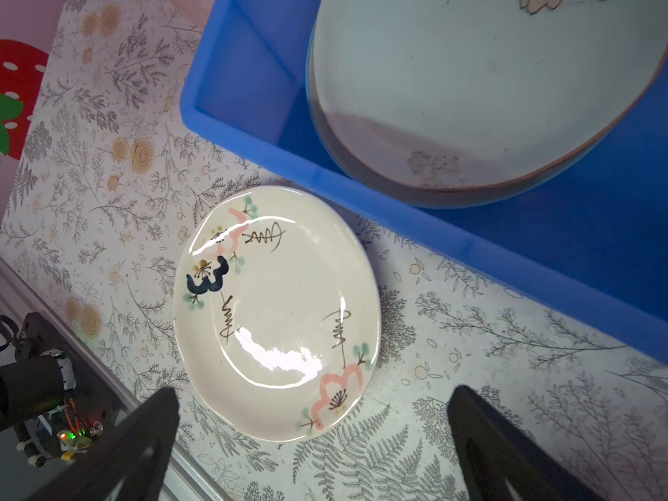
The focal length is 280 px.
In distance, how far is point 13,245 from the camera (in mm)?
385

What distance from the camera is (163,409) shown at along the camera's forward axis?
84 mm

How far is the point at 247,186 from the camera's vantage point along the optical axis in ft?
0.887

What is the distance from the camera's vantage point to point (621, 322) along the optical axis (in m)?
0.106

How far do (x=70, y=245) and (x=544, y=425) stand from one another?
0.519m

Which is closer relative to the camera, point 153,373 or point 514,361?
point 514,361

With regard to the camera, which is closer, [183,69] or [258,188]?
[258,188]

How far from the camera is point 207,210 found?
0.930 ft

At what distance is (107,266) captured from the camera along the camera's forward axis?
0.325m

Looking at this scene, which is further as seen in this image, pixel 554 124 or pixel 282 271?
pixel 282 271

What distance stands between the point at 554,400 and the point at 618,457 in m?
0.041

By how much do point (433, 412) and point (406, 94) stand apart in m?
0.214

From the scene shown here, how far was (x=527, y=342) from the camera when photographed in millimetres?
199

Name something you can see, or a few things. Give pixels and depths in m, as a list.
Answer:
- pale green flowered plate [482,95]: 0.180 m

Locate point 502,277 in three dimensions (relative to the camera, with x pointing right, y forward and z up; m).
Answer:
(0.066, 0.117, -0.010)

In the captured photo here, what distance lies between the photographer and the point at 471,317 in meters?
0.210

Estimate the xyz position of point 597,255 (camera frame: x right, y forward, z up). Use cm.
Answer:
(15.9, 18.3, -0.3)

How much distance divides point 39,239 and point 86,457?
0.475 metres
